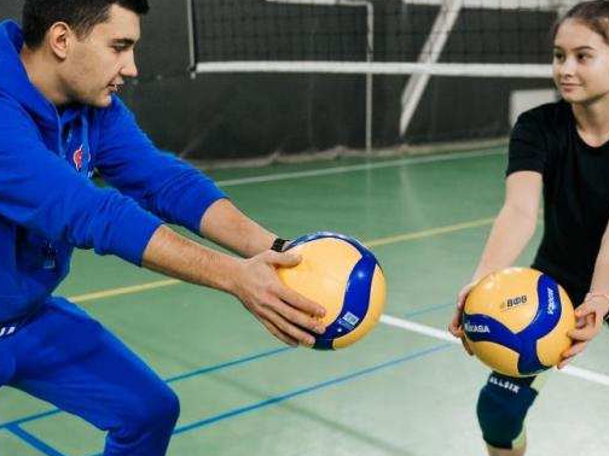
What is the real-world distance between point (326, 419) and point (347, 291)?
6.06ft

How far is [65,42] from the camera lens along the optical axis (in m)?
2.27

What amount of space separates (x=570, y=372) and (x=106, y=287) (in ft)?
10.2

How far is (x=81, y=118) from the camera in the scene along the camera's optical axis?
2.53 m

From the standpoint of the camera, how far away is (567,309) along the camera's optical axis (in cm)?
246

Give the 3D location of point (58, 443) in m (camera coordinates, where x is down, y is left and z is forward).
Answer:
(0.88, 1.00, 3.65)

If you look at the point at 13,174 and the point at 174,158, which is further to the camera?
the point at 174,158

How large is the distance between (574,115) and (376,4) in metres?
10.5

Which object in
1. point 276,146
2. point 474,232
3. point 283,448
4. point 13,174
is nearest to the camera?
point 13,174

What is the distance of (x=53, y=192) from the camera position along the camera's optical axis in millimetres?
2008

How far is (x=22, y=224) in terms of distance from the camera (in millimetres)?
2077

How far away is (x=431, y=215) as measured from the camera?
8.50 meters

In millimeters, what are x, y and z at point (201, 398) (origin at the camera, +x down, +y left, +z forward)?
(785, 475, 4113)

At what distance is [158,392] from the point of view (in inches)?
102

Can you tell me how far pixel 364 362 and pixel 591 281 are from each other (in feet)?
6.64

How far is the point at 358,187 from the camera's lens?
33.2 ft

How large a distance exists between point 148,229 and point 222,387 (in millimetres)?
2332

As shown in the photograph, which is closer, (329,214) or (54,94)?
(54,94)

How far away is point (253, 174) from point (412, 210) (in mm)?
3001

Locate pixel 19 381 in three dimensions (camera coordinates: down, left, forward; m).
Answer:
(0.43, 0.80, 2.52)

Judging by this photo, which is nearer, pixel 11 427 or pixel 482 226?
pixel 11 427

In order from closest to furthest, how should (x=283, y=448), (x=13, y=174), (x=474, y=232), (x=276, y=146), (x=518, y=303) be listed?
(x=13, y=174), (x=518, y=303), (x=283, y=448), (x=474, y=232), (x=276, y=146)

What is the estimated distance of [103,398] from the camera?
253cm
